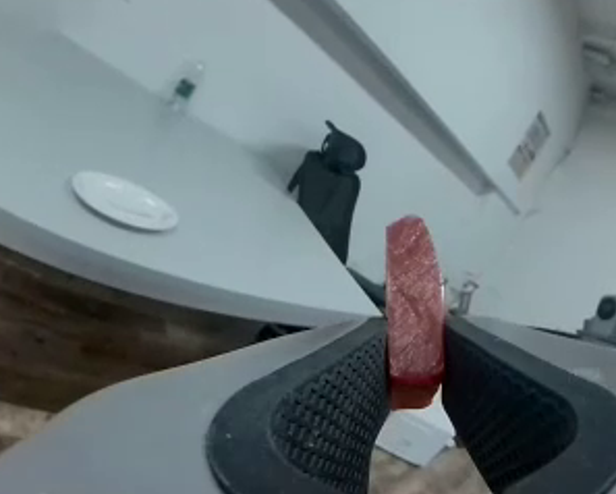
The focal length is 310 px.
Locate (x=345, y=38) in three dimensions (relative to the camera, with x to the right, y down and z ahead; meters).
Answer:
(0.122, -0.933, 1.221)

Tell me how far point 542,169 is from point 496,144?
0.925 metres

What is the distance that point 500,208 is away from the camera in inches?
94.82

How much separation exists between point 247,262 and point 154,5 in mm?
1030

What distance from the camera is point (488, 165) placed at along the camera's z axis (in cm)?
190.7

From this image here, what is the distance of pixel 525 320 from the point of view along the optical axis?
7.784ft

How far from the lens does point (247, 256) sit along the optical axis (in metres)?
0.629

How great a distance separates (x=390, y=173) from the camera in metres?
1.803

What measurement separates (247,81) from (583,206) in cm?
285.7

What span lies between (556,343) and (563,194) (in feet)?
10.374

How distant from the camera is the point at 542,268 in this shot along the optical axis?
2321 millimetres

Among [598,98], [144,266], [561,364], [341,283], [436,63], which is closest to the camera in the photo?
[561,364]

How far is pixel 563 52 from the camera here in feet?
5.063

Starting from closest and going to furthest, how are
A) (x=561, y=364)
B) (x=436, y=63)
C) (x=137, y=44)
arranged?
1. (x=561, y=364)
2. (x=137, y=44)
3. (x=436, y=63)

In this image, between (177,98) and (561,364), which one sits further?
(177,98)

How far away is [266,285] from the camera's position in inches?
22.88

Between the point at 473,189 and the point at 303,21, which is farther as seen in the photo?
the point at 473,189

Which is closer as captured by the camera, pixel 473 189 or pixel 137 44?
pixel 137 44

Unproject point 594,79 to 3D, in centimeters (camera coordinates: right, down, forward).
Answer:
(259.1, -146.3, 181.2)

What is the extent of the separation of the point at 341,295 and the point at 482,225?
224.9 centimetres

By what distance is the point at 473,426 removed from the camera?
8.8 centimetres

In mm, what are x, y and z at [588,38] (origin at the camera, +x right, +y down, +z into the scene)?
(2159, -1602, 1453)

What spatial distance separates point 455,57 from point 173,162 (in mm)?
1434
